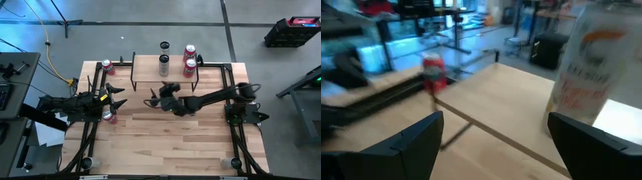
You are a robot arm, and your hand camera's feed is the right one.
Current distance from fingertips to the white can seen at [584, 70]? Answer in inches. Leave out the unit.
3.9
